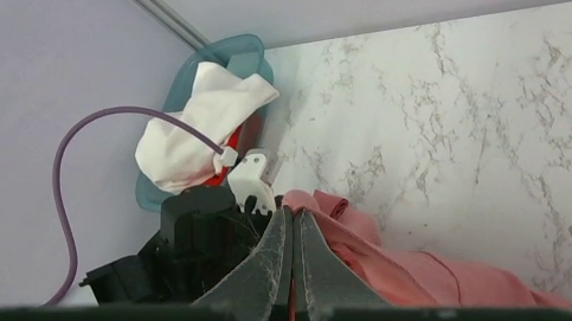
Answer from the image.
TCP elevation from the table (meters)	0.431
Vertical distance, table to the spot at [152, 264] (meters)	0.256
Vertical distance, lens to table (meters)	0.544
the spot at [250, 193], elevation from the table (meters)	0.189
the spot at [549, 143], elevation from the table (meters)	0.000
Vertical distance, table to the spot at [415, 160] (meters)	0.000
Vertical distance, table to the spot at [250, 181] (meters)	0.200
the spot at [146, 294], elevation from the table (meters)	0.271
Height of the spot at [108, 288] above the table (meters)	0.291
